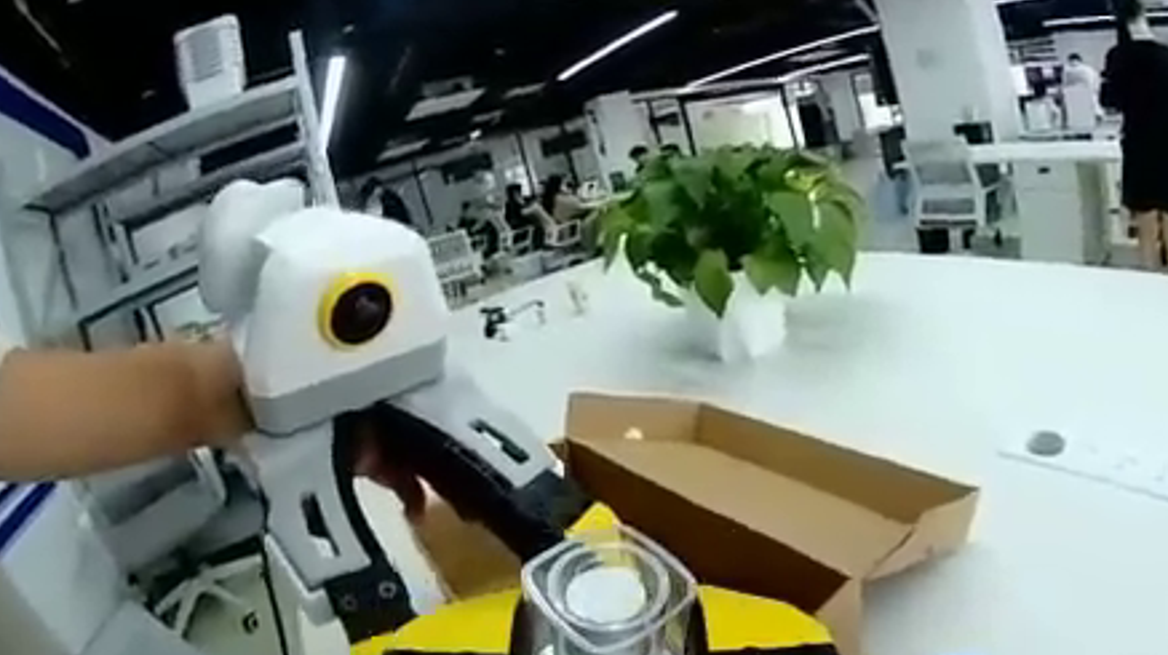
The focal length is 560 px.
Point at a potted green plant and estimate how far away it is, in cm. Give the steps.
Position in the image: (722, 231)
Opposite edges: (657, 159), (799, 285)
Size in the image = sqrt((799 - 657)^2 + (285 - 159)^2) = 190 px
True size ≈ 24.0 cm
Distance from the camera = focal length * true size / size in the image = 560 * 24.0 / 190 = 70.7 cm
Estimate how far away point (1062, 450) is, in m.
0.366
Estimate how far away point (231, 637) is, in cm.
144.9
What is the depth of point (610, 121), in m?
5.893
